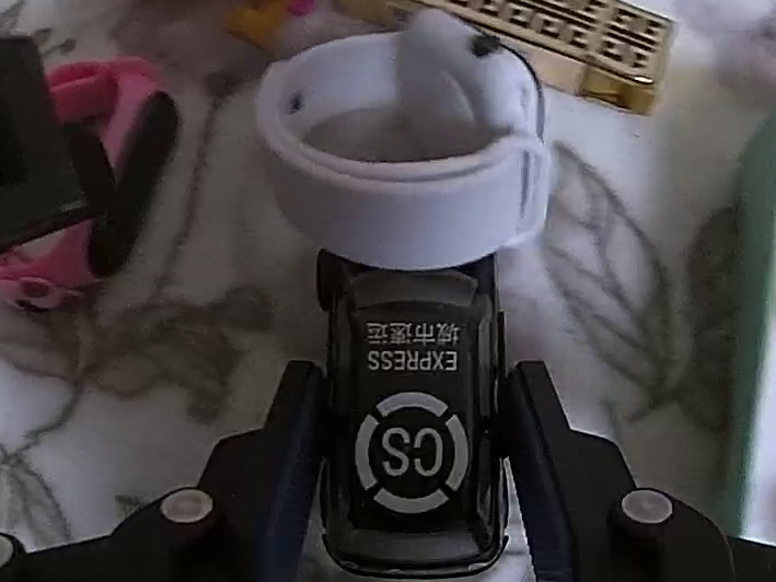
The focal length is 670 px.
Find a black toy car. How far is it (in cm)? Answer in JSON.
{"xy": [409, 418], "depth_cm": 10.4}
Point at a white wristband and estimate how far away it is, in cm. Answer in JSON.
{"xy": [407, 188], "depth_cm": 10.4}
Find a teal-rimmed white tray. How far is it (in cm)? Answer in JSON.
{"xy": [763, 309], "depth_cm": 10.5}
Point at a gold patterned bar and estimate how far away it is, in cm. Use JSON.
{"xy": [506, 13], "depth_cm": 14.5}
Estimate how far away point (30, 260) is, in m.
0.129
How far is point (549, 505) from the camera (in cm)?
8.1
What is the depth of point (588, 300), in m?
0.135
